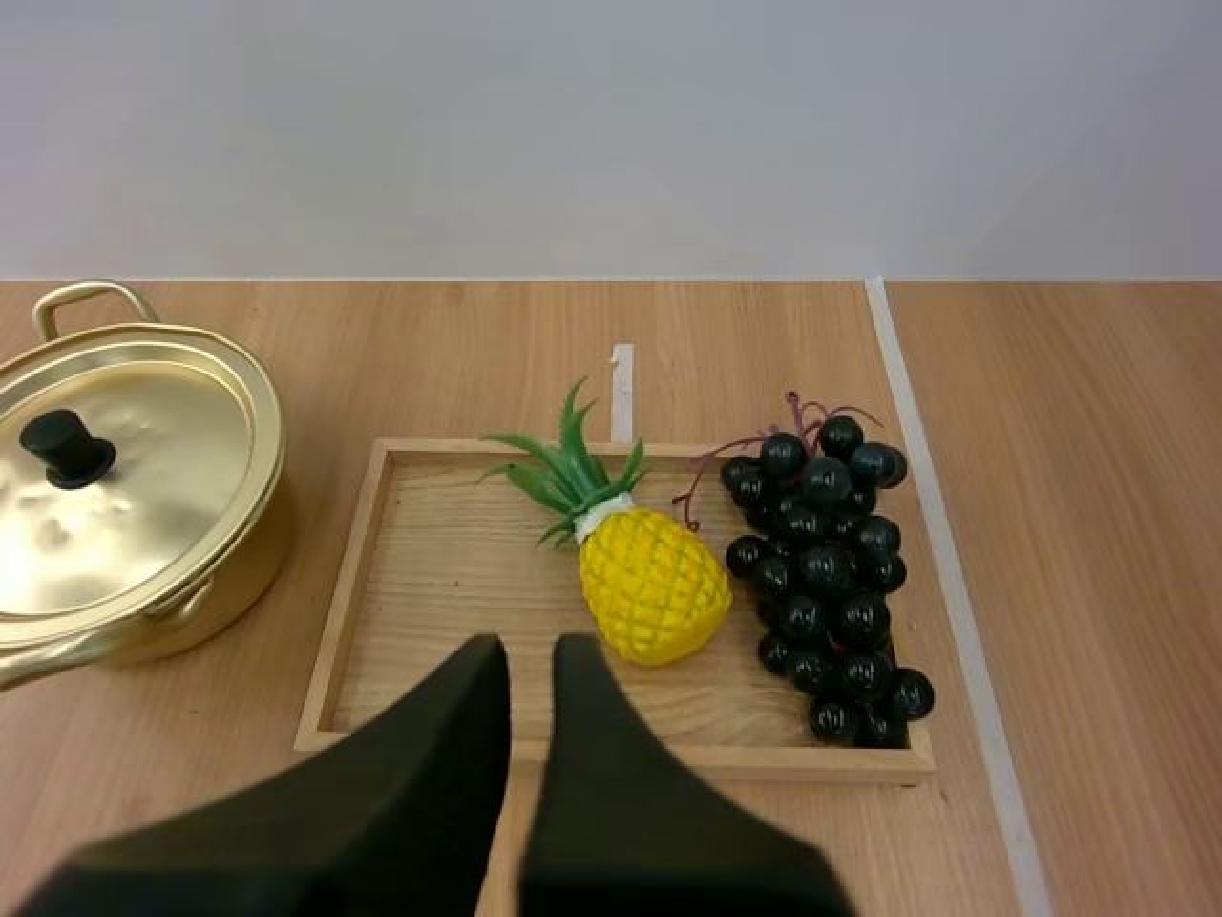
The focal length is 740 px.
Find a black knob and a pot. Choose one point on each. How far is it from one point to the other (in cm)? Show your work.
Black knob: at (73, 457), depth ≈ 30.6 cm
Pot: at (146, 501), depth ≈ 31.2 cm
Offset in the image plane ≈ 3.3 cm
Depth offset = 31.2 - 30.6 = 0.6 cm
Distance = sqrt(offset in the image plane^2 + depth offset^2) = sqrt(3.3^2 + 0.6^2) = 3.4 cm
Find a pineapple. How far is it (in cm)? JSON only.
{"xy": [655, 591], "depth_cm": 29.4}
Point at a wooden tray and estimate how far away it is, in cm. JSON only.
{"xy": [443, 568], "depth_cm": 36.4}
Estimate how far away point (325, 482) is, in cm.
40.5
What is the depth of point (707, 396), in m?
0.432
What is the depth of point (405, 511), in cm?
38.3
